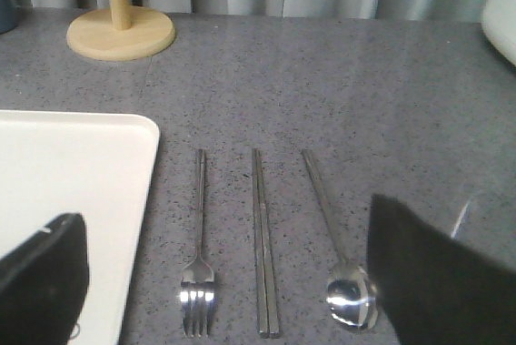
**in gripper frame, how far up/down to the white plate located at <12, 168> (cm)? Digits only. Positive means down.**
11.8

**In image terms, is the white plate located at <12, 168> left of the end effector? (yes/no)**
yes

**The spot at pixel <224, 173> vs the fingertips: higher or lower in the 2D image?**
higher

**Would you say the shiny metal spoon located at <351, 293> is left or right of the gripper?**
right

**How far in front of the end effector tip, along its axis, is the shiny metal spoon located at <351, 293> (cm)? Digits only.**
16.6

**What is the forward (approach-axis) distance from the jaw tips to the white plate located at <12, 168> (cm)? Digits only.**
27.5

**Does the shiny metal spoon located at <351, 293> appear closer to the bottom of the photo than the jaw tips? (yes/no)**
yes

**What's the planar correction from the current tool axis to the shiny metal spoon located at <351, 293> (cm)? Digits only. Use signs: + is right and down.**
8.9, 16.3

